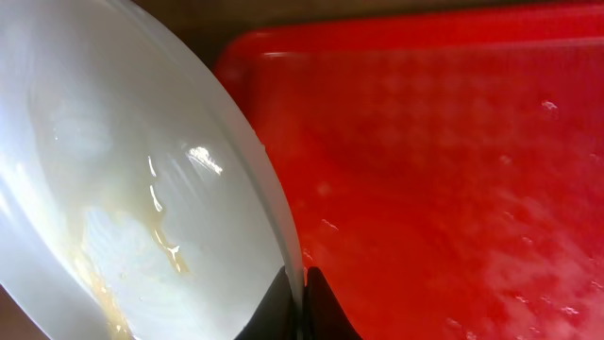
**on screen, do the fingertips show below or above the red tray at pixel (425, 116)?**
below

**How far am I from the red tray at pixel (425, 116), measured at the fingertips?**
15.0 cm

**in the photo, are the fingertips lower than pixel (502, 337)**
no

